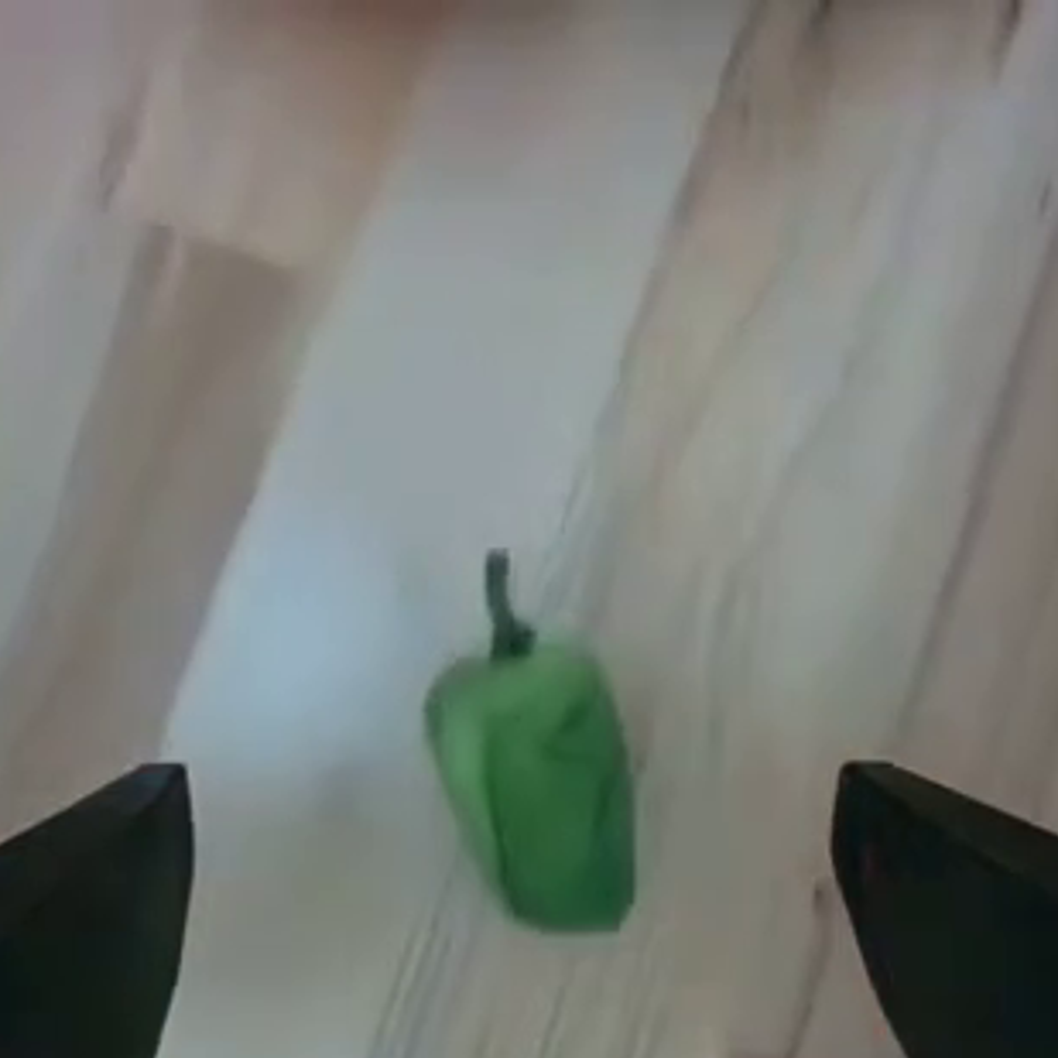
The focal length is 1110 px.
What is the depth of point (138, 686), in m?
0.162
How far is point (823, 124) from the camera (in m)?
0.164
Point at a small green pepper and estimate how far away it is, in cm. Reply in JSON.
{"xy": [535, 772], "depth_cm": 13.8}
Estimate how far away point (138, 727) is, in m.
0.161
